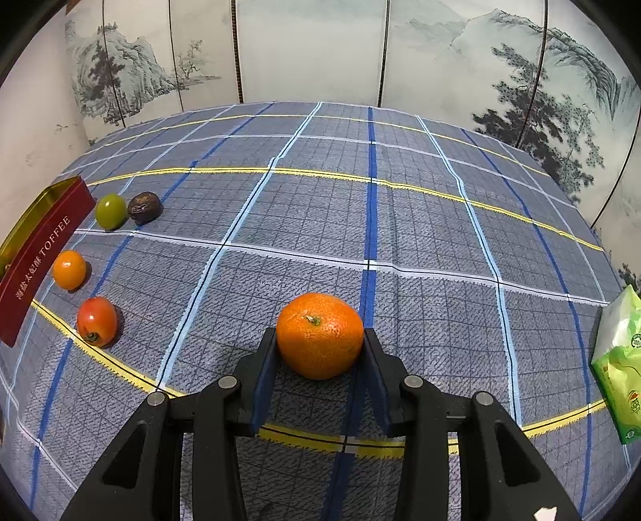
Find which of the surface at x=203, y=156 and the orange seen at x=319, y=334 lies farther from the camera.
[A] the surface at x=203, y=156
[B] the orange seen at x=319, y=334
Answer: [A] the surface at x=203, y=156
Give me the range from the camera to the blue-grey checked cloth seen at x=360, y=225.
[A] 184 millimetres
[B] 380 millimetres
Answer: [A] 184 millimetres
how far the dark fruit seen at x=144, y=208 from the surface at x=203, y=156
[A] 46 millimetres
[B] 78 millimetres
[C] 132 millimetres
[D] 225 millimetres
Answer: [C] 132 millimetres
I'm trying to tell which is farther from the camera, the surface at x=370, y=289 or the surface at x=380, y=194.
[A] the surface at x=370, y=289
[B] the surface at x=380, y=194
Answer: [B] the surface at x=380, y=194
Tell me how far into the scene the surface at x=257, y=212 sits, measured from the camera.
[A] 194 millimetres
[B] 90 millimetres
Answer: [A] 194 millimetres
